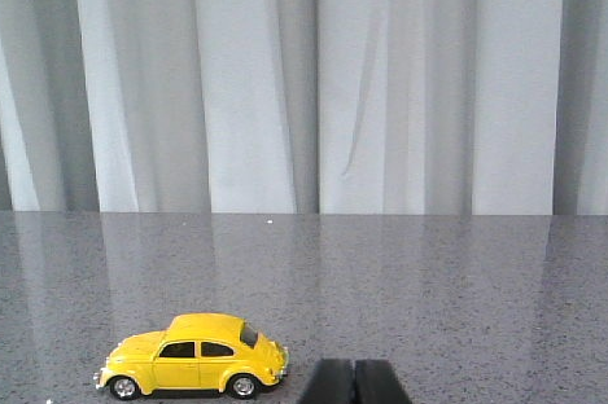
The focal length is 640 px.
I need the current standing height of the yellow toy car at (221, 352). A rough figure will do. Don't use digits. four centimetres
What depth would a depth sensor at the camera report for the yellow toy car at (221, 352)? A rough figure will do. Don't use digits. thirty-seven centimetres
